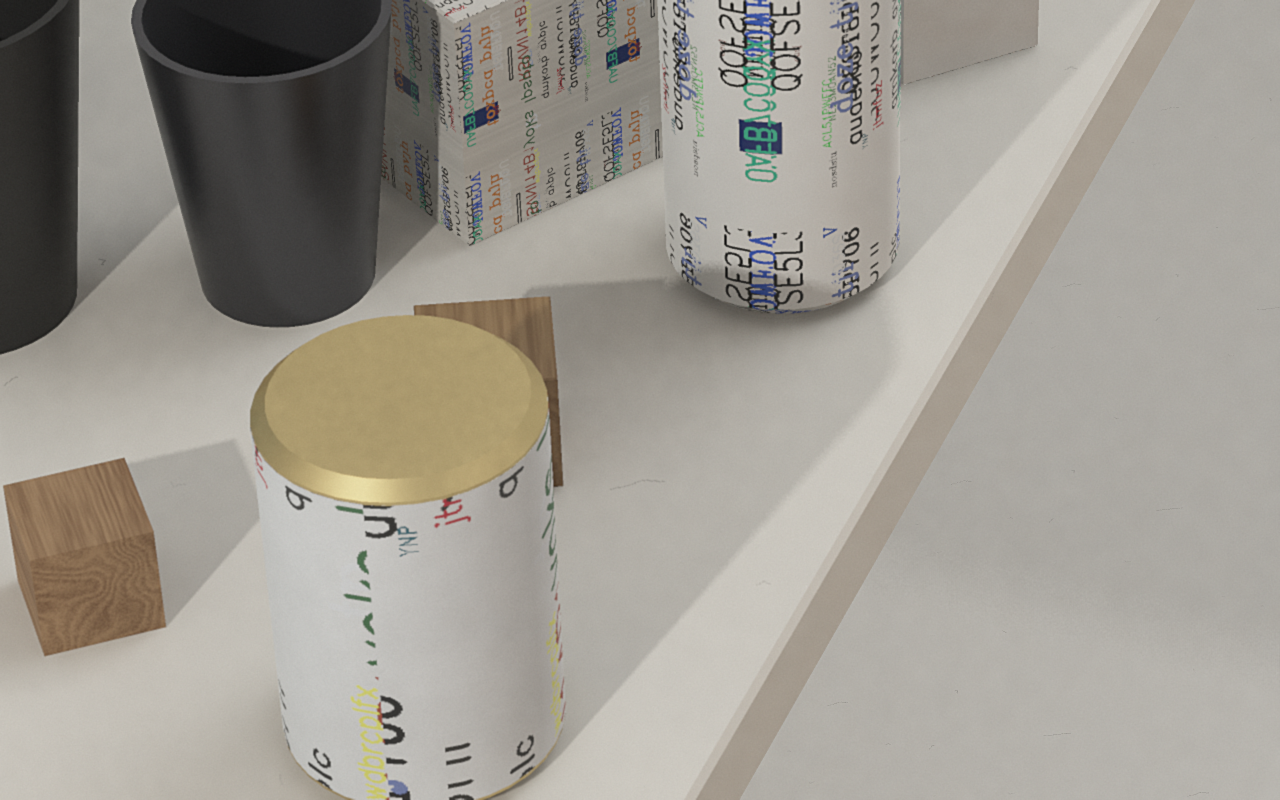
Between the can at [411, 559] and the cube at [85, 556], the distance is 5 inches.
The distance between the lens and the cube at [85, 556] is 46 inches.
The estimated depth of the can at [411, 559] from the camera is 42 inches.
